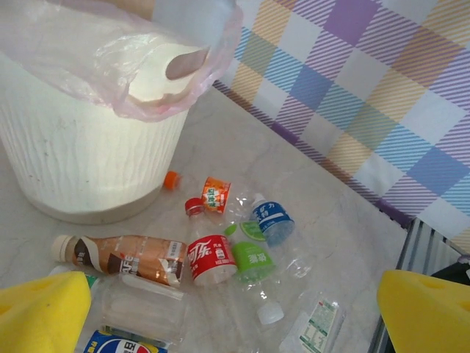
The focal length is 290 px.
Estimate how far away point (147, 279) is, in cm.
34.1
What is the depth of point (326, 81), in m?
0.705
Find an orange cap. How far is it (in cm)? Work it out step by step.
Location: (173, 178)
Edges: (169, 189), (175, 171)
Size in pixels = √((175 - 169)² + (189 - 171)²) = 19 px
True size ≈ 3.1 cm
Depth = focal length · true size / size in pixels = 290 · 3.1 / 19 = 47.3 cm
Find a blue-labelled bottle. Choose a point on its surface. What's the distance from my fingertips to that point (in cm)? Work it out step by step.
Where the fingertips would meet: at (233, 286), depth ≈ 9.3 cm
Blue-labelled bottle: at (291, 253), depth ≈ 47.7 cm
Ahead = object depth - fingertip depth = 47.7 - 9.3 = 38.4 cm
Right of the fingertips ≈ 9.9 cm
Down from the fingertips ≈ 9.0 cm
Total distance = √(ahead² + right² + down²) = √(38.4² + 9.9² + 9.0²) = 40.7 cm
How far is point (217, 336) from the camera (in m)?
0.353
